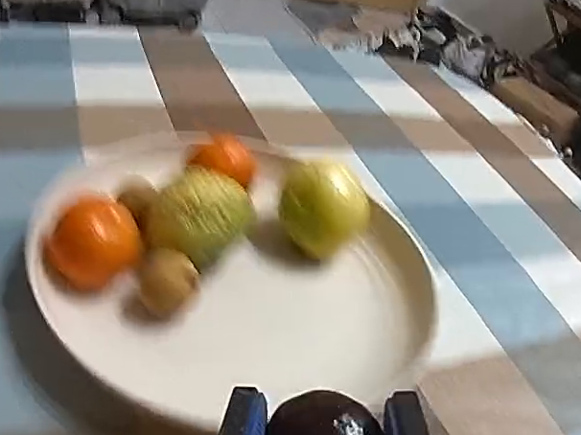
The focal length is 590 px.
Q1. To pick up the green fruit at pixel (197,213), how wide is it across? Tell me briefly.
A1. 4.6 cm wide.

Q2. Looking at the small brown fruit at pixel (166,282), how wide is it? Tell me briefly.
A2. Something like 2.8 cm.

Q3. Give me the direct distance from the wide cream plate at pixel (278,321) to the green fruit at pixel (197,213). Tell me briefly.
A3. About 6.4 cm.

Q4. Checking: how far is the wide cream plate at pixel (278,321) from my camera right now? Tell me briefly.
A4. Roughly 28.0 cm.

